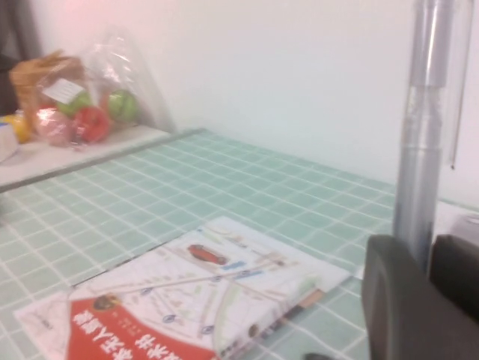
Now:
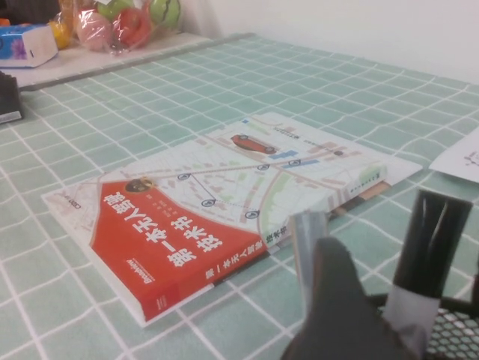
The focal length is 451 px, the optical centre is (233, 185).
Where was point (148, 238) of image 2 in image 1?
[115, 358]
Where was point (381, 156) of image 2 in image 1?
[316, 262]
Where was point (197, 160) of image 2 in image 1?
[157, 273]
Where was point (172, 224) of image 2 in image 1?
[137, 343]
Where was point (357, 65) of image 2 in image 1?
[296, 165]
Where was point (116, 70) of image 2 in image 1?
[77, 169]
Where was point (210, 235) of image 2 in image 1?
[171, 353]
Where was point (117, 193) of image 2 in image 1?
[86, 311]
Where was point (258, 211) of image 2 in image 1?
[212, 326]
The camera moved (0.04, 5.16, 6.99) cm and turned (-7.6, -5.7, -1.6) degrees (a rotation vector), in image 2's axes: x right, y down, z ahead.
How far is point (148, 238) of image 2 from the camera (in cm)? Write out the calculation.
Same point in image 1: (115, 358)
Lens distortion: small
Corrected for the turn = (115, 358) rotated by (7.6, 5.7, 1.6) degrees = (162, 287)
Parallax in y = 287 - 238 = 49 px
Pixels from centre = 287 - 185 = 102 px
Depth = (focal length * move down - pixels from centre * move ahead) / parallax = (451 * 5.16 - 102 * 6.99) / 49 = (2327.16 - 712.98) / 49 = 1614.18 / 49 = 32.9 cm
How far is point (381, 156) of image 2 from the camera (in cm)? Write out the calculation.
Same point in image 1: (316, 262)
Lens distortion: small
Corrected for the turn = (316, 262) rotated by (7.6, 5.7, 1.6) degrees = (361, 205)
Parallax in y = 205 - 156 = 49 px
Pixels from centre = 205 - 185 = 20 px
Depth = (focal length * move down - pixels from centre * move ahead) / parallax = (451 * 5.16 - 20 * 6.99) / 49 = (2327.16 - 139.8) / 49 = 2187.36 / 49 = 44.6 cm
